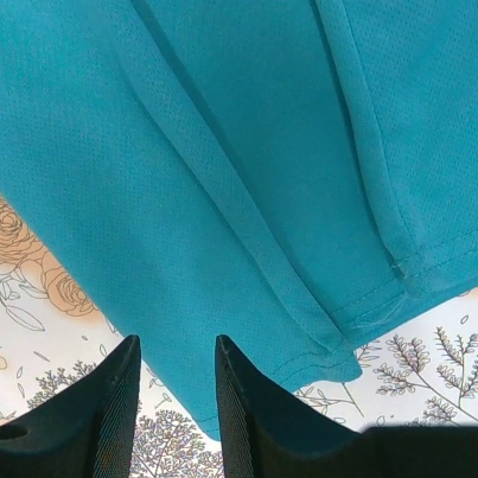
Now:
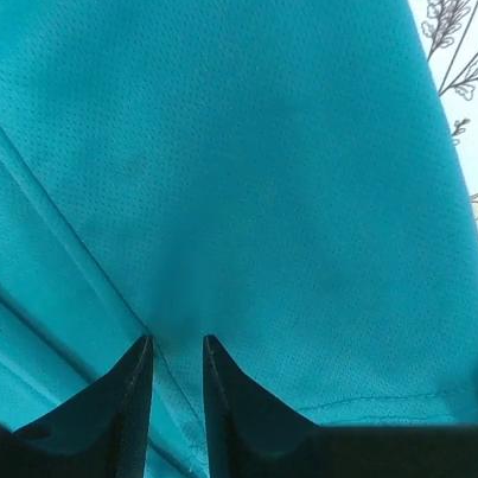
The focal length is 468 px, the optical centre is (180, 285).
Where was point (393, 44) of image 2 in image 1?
out of view
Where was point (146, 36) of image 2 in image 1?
out of view
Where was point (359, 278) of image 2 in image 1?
out of view
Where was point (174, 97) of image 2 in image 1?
out of view
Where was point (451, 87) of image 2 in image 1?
out of view
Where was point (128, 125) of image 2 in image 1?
out of view
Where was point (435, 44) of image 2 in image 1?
out of view
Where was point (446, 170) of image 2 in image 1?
out of view
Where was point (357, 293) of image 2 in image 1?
out of view
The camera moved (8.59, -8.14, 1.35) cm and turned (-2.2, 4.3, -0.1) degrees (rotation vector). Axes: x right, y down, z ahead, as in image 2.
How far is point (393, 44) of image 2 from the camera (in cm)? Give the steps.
Same point in image 1: out of view, so can't triangulate
Depth by eye: about 11.1 cm
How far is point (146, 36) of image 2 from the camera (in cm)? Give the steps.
Same point in image 1: out of view, so can't triangulate
Depth by eye: about 11.2 cm
